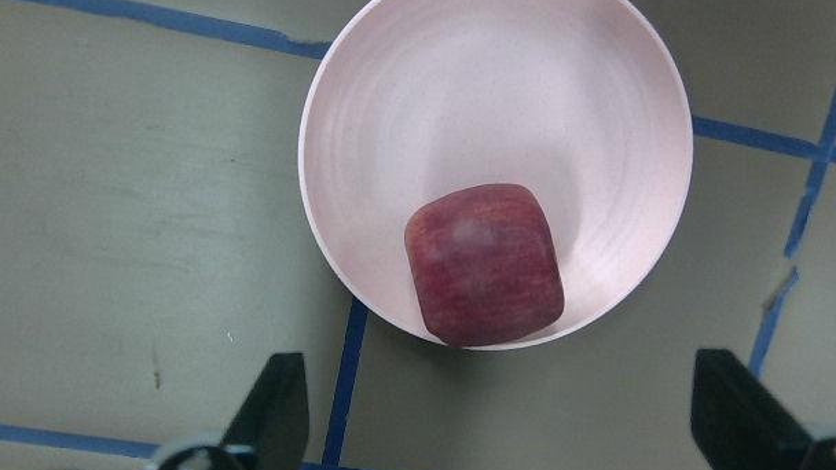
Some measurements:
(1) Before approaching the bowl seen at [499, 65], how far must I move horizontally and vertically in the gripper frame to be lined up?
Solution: 0.4 inches right and 3.0 inches up
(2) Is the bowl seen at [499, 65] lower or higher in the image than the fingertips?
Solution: higher
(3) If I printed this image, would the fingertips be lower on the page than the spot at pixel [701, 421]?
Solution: no
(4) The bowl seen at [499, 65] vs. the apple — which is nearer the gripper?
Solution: the apple
